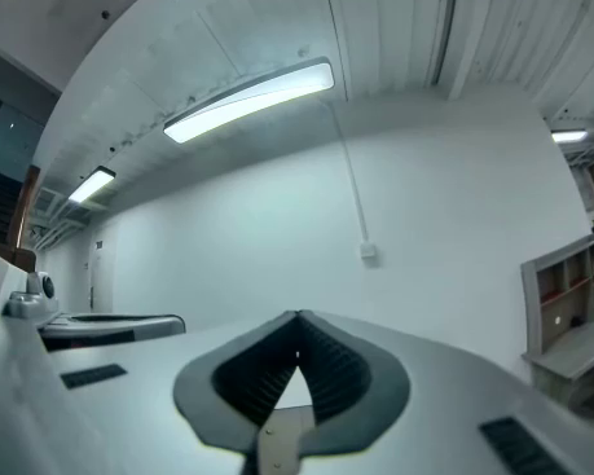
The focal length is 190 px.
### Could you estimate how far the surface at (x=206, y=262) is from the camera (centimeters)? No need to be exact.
131 cm

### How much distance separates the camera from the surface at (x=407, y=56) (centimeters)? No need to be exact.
83 cm

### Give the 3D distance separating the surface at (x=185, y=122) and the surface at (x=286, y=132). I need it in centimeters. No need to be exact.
70 cm

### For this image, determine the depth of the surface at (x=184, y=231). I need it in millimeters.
1406 mm

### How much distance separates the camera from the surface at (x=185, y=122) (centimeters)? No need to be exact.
83 cm

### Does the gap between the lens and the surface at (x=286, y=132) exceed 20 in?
yes

